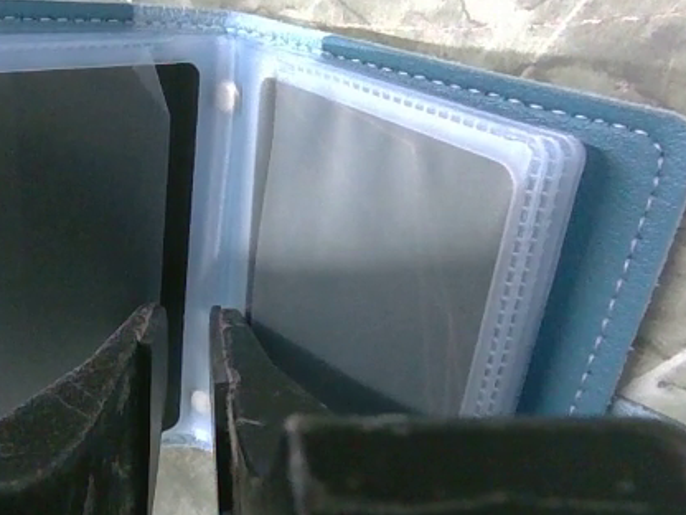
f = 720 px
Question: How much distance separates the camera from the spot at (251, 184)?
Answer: Roughly 13.2 cm from the viewpoint.

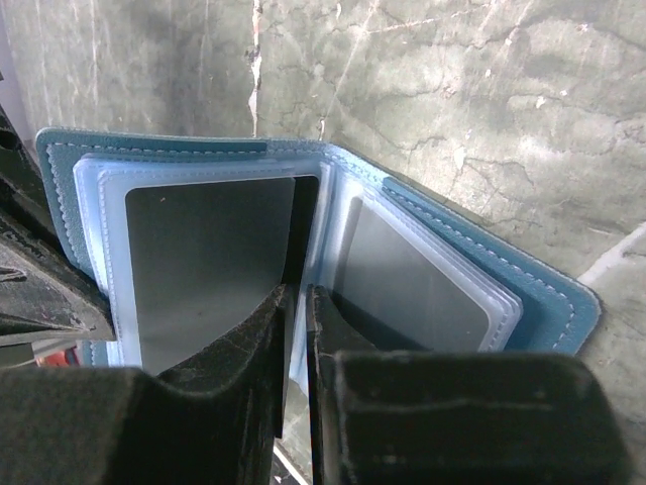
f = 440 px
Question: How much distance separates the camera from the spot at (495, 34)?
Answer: Roughly 8.8 cm from the viewpoint.

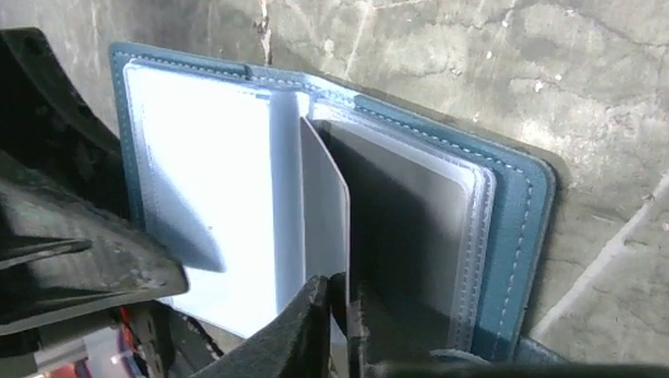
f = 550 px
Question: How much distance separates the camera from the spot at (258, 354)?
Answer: Roughly 9.5 cm from the viewpoint.

